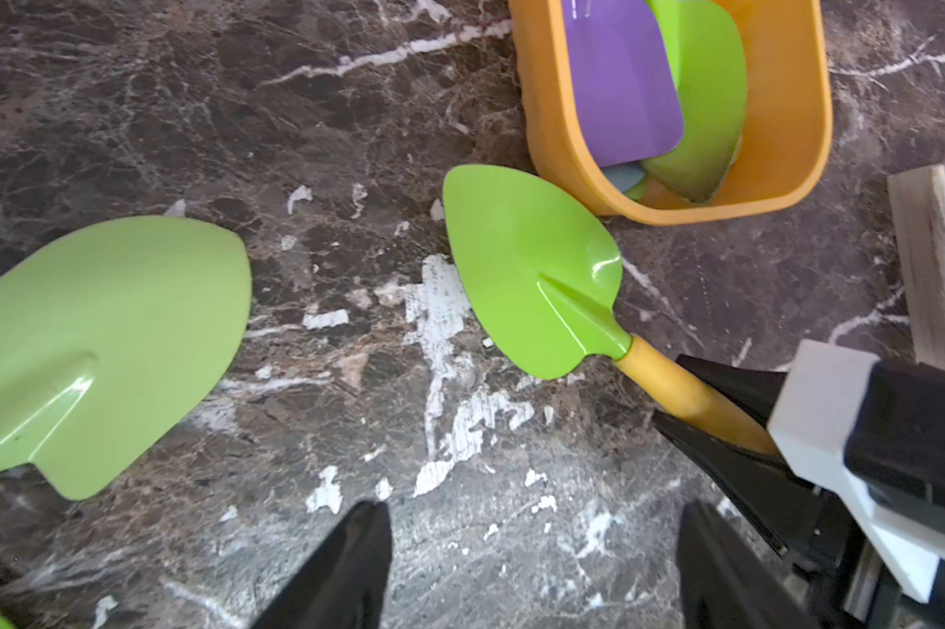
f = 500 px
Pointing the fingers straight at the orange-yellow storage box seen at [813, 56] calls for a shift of 14.9 centimetres to the right and 5.3 centimetres up.
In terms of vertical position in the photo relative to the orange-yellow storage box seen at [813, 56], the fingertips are further down.
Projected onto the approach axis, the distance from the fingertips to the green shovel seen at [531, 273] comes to 11.9 centimetres.
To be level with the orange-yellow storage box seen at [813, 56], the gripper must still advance 21.6 centimetres.
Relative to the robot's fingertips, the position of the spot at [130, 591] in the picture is lower.
